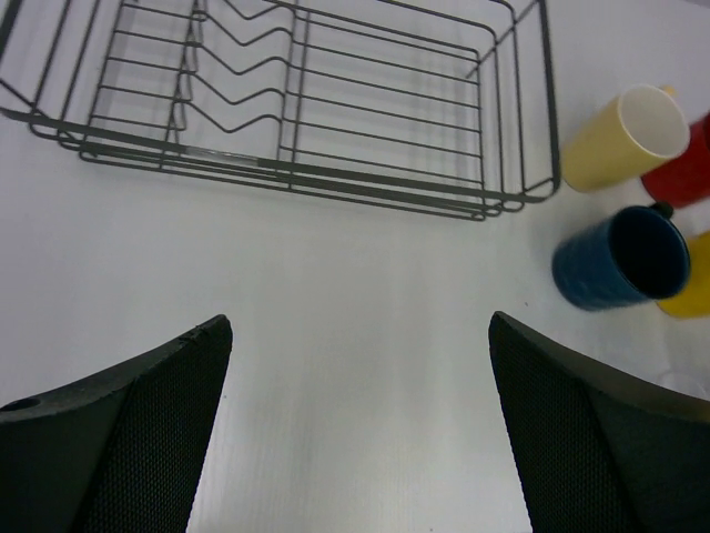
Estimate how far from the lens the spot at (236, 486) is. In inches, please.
~13.1 inches
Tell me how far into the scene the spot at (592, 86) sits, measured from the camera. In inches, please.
~21.5 inches
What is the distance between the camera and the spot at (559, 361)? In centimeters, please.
~9.7 centimeters
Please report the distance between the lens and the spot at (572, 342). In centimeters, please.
~43.9 centimeters
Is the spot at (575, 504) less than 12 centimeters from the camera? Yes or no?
yes
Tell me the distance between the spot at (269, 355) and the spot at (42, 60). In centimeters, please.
~33.3 centimeters
